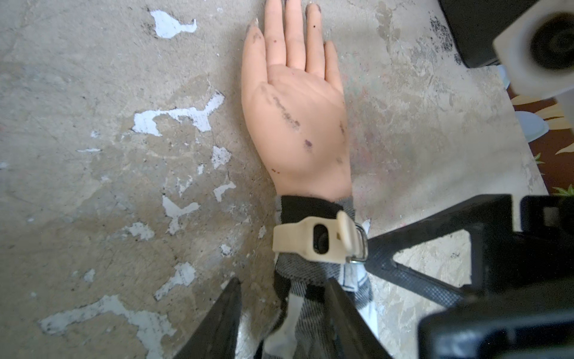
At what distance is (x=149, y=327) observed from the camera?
11.2cm

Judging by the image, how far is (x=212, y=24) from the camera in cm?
16.1

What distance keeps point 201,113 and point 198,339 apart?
127 millimetres

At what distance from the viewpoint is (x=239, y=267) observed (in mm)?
137

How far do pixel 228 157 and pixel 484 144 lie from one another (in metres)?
0.383

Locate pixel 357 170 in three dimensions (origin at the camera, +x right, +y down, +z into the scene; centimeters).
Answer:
(7.0, -0.6, 19.4)

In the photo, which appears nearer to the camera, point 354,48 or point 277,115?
point 277,115

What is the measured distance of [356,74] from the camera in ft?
0.717

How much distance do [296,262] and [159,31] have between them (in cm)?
17.4

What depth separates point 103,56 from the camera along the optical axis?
127 mm

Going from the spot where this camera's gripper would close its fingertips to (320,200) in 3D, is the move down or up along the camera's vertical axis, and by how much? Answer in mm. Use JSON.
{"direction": "up", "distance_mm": 38}

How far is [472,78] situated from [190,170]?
17.63 inches

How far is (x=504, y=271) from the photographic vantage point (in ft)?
0.339

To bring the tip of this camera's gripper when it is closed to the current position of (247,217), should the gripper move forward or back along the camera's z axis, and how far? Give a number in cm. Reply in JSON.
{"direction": "forward", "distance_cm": 5.0}

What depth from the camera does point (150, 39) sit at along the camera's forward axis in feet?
0.462

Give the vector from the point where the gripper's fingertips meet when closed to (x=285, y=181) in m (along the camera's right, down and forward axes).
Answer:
(0.000, -0.048, 0.026)

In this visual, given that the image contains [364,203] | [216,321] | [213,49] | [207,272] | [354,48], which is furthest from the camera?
[354,48]

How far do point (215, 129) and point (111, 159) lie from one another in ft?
0.209

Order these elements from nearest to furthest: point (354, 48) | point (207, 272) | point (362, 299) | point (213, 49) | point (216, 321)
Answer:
1. point (216, 321)
2. point (362, 299)
3. point (207, 272)
4. point (213, 49)
5. point (354, 48)

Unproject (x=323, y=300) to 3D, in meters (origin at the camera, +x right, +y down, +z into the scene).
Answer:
(0.019, 0.055, 0.095)

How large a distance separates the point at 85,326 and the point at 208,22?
20.0 cm

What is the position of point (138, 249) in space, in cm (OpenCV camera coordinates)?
(-8.5, 4.0, 11.7)

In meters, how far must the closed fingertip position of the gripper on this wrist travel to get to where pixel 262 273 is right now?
0.051

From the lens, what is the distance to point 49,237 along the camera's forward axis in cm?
10.3

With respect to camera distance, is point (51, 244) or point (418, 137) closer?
point (51, 244)

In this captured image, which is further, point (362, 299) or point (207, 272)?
point (207, 272)

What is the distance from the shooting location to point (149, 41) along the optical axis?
0.140 metres
